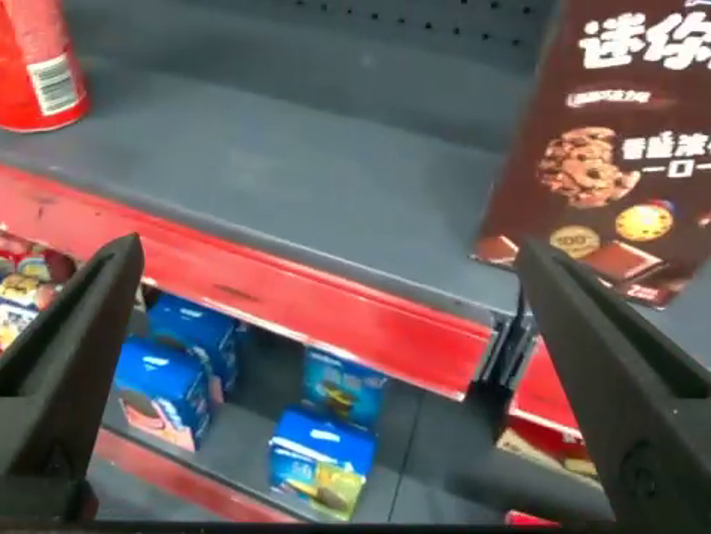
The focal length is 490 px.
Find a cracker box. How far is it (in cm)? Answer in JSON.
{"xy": [322, 449], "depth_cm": 46.9}
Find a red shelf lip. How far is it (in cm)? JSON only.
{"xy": [235, 506], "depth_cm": 57.2}
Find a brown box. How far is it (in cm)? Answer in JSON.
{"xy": [643, 155], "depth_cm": 18.1}
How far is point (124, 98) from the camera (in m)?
0.355
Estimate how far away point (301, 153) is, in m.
0.311
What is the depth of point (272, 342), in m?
0.702
